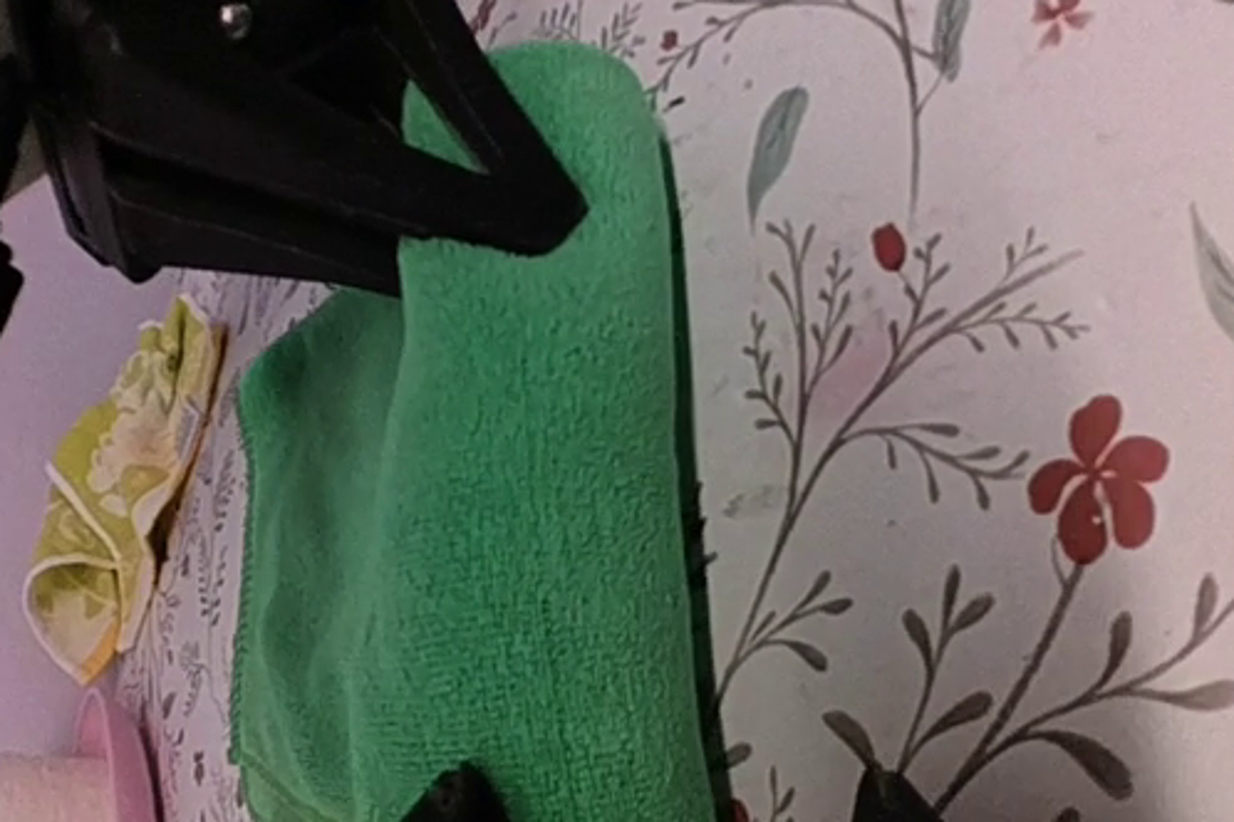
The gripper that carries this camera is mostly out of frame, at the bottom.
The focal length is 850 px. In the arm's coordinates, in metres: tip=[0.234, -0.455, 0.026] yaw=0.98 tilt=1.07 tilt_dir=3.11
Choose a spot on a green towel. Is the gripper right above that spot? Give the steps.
Green towel: pixel (464, 580)
Spot straight below the gripper: (783, 796)
Gap right in the picture ≈ -0.022 m
Gap up in the picture ≈ 0.029 m
Picture right, in the arm's axes = (cos(yaw), sin(yaw)) = (cos(0.98), sin(0.98)) = (0.557, 0.830)
Picture up, in the arm's axes = (-sin(yaw), cos(yaw)) = (-0.830, 0.557)
Move = gap right × picture right + gap up × picture up = -0.022 × (0.557, 0.830) + 0.029 × (-0.830, 0.557) = (-0.036, -0.002) m
New position = tip + move = (0.234, -0.455) + (-0.036, -0.002) = (0.198, -0.457) m
Distance to move = √((-0.036)² + (-0.002)²) = 0.036 m
Lined up (within 0.02 m)? 0.036 ≥ 0.02, so no
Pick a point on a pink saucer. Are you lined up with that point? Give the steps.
Pink saucer: pixel (107, 731)
Spot straight below the gripper: (783, 796)
Gap right in the picture ≈ -0.370 m
Gap up in the picture ≈ -0.017 m (as if seen from straight overhead; perspective puts the point's pixel above the landing spot)
Picture right, in the arm's axes = (cos(yaw), sin(yaw)) = (cos(0.98), sin(0.98)) = (0.557, 0.830)
Picture up, in the arm's axes = (-sin(yaw), cos(yaw)) = (-0.830, 0.557)
Move = gap right × picture right + gap up × picture up = -0.370 × (0.557, 0.830) + (-0.017) × (-0.830, 0.557) = (-0.192, -0.317) m
New position = tip + move = (0.234, -0.455) + (-0.192, -0.317) = (0.042, -0.772) m
Distance to move = √((-0.192)² + (-0.317)²) = 0.371 m
Lined up (within 0.02 m)? 0.371 ≥ 0.02, so no
